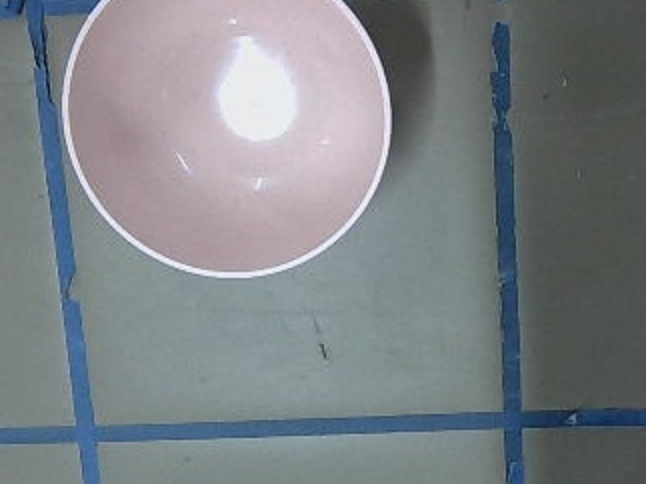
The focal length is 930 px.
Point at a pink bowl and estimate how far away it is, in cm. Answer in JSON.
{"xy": [229, 103], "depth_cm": 47.9}
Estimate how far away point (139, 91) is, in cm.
45.8
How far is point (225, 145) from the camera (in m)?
0.482
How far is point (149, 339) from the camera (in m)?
0.512
